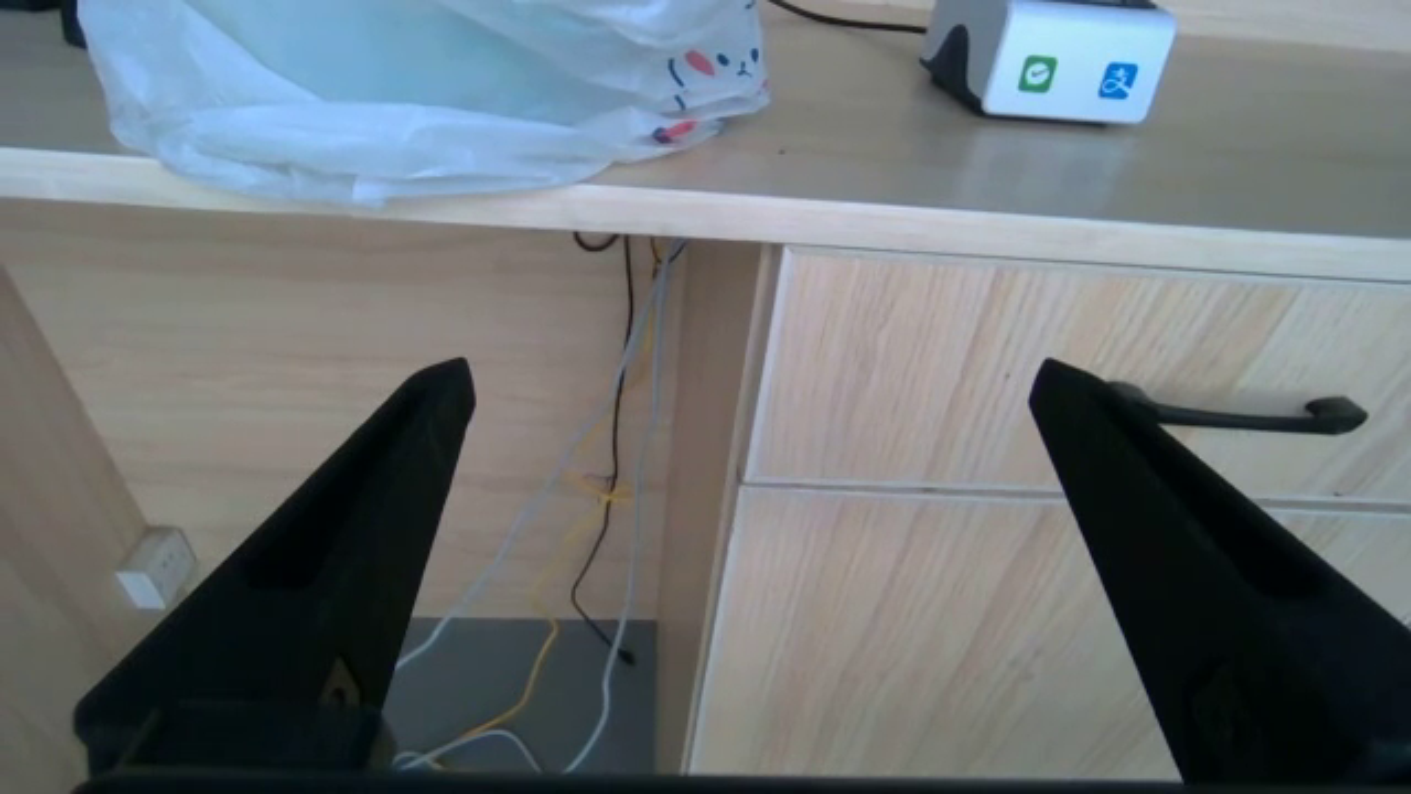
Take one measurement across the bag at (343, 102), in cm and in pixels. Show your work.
Real size ≈ 25.8 cm
Edge pixels: (109, 102), (766, 102)
Size in pixels = 766 − 109 = 657 px
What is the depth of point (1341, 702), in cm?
6.6
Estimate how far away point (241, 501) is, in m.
1.007
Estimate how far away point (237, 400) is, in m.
0.893
